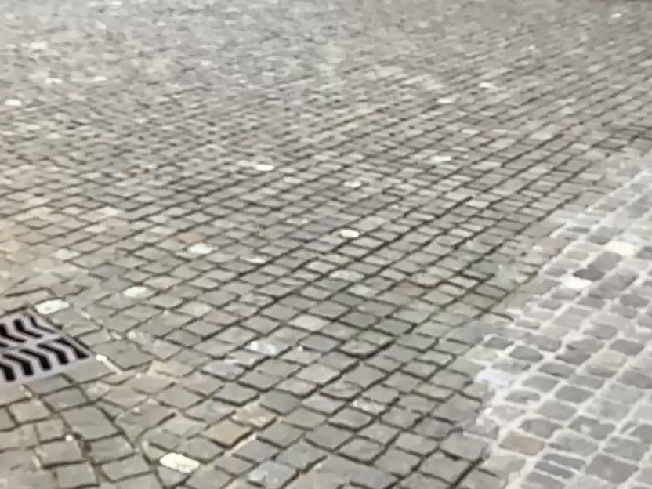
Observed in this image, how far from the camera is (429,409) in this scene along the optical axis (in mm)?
3393

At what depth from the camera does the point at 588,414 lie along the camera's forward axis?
11.2ft

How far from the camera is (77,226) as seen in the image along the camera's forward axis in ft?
15.6

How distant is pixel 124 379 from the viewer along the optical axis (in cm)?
350

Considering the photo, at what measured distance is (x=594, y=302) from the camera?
4.24 m

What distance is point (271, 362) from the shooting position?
3.65 metres
